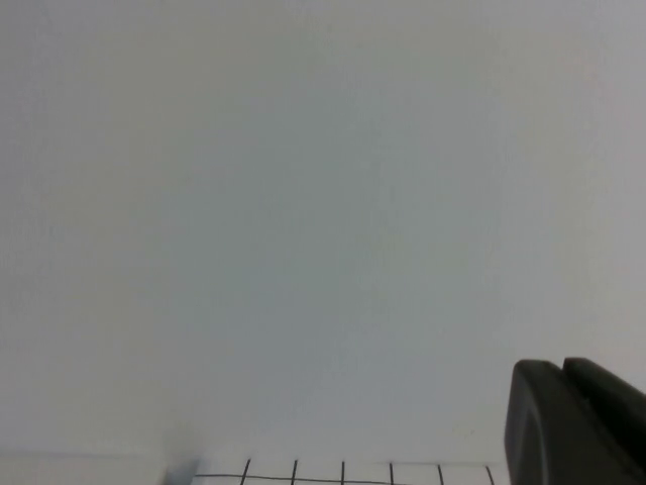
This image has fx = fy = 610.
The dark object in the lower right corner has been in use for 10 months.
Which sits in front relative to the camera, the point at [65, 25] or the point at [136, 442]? The point at [65, 25]
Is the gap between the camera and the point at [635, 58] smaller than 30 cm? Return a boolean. False
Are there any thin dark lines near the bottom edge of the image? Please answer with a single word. Yes
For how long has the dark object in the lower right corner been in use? The dark object in the lower right corner has been in use for 10 months.
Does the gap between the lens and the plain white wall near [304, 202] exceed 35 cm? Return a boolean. True
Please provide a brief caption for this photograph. A plain, pale surface fills most of the view, with dark grid-like lines along the bottom and a dark object in the lower right corner.
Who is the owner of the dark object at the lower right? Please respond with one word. Unknown
